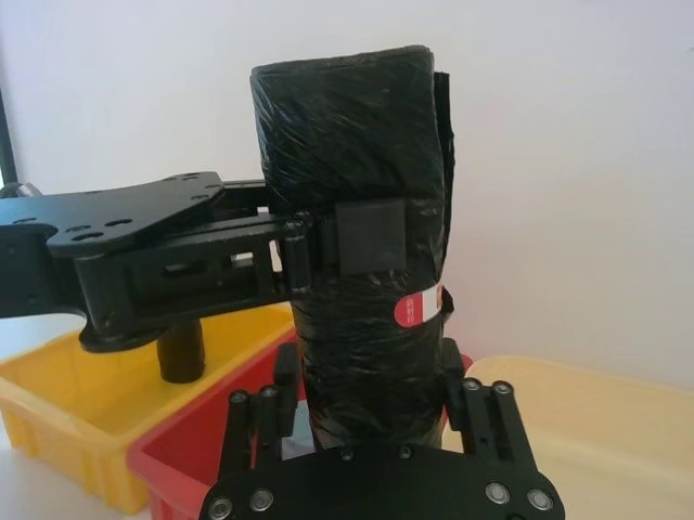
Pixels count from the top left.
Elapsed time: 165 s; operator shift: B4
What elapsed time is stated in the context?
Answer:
165 s
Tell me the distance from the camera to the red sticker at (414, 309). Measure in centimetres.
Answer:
12.2 cm.
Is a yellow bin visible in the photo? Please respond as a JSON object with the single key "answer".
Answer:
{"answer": "yes"}
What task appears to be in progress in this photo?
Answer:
Robotic grippers appear to be handling a wrapped package above or near some open bins.
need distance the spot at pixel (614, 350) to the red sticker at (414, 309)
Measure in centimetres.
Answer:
35.5 cm.
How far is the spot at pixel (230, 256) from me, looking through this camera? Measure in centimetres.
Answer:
11.0 cm.
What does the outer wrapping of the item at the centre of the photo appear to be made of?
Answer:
The outer wrapping appears to be made of thin, glossy plastic.
